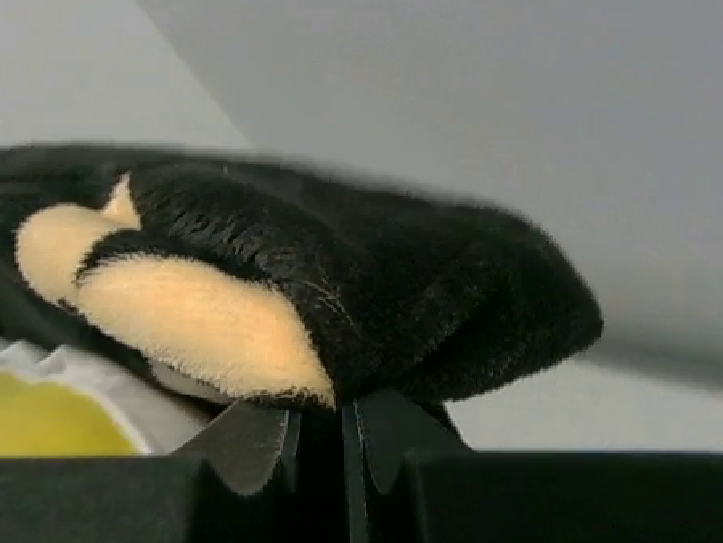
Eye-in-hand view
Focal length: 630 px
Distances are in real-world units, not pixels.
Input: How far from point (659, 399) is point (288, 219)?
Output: 73.9 centimeters
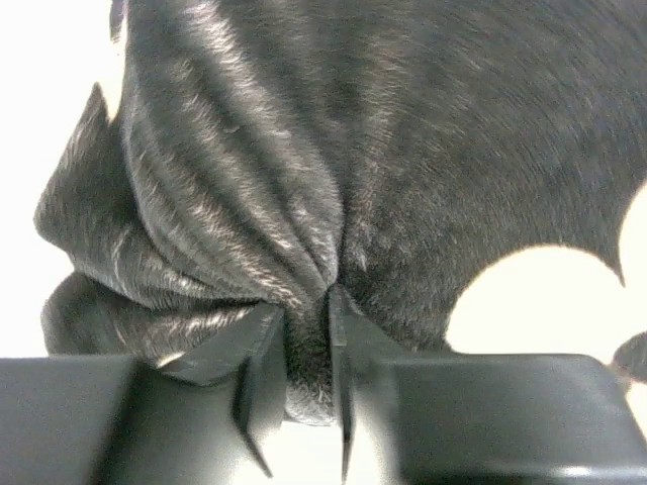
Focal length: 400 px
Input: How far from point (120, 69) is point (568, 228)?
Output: 20.5 centimeters
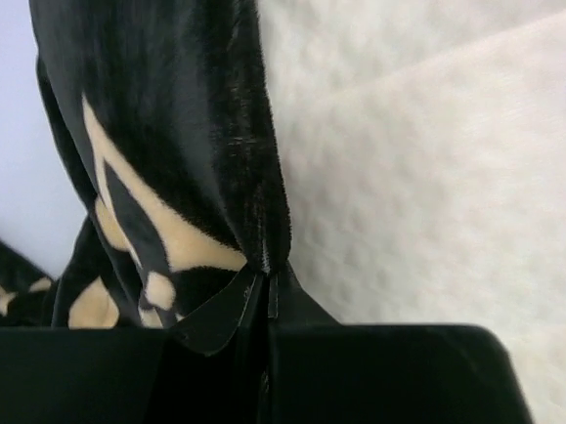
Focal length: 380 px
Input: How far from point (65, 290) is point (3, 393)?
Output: 28.4 centimeters
